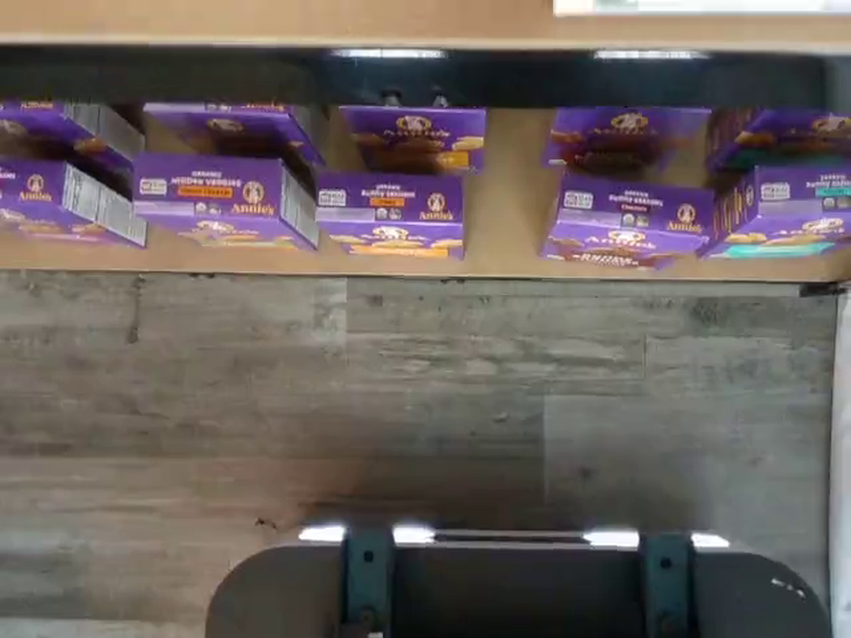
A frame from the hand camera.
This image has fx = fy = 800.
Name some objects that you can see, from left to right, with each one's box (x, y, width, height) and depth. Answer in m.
purple snack box: [0, 158, 146, 89]; 0.742 m
purple snack box: [0, 101, 145, 78]; 0.801 m
wooden shelf: [0, 110, 851, 172]; 0.909 m
purple snack box: [133, 154, 185, 96]; 0.730 m
purple snack box: [144, 102, 183, 64]; 0.776 m
purple snack box: [316, 173, 148, 85]; 0.726 m
purple snack box: [340, 106, 147, 68]; 0.808 m
purple snack box: [544, 174, 169, 94]; 0.715 m
purple snack box: [544, 106, 166, 67]; 0.797 m
purple snack box: [703, 163, 148, 95]; 0.713 m
purple snack box: [706, 109, 145, 61]; 0.796 m

